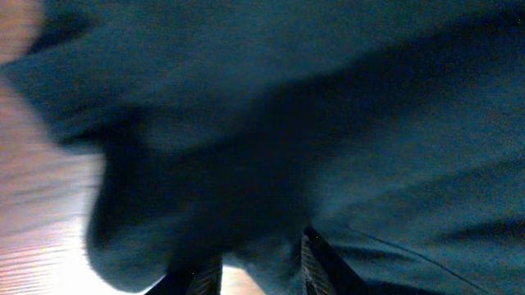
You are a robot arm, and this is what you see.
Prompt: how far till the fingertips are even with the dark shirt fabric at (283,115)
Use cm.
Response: 1.4

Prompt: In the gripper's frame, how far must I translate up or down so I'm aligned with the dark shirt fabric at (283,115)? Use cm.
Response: up: 4.3

